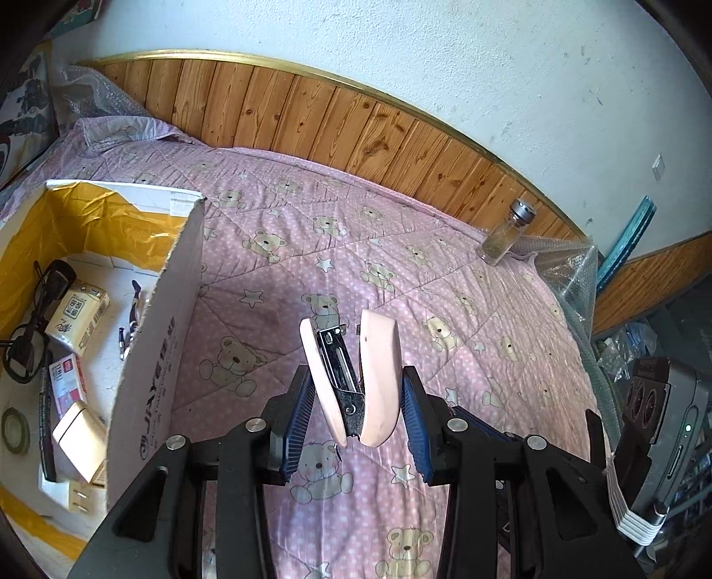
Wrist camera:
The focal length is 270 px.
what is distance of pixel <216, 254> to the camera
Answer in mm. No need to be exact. 315 mm
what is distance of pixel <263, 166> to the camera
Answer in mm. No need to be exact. 499 mm
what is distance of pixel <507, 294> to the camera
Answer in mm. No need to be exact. 578 mm
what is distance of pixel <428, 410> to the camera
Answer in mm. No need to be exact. 86 mm
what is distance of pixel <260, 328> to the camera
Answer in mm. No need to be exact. 280 mm
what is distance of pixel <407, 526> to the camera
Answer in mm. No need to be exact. 195 mm
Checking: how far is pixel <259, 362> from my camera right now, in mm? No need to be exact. 256 mm
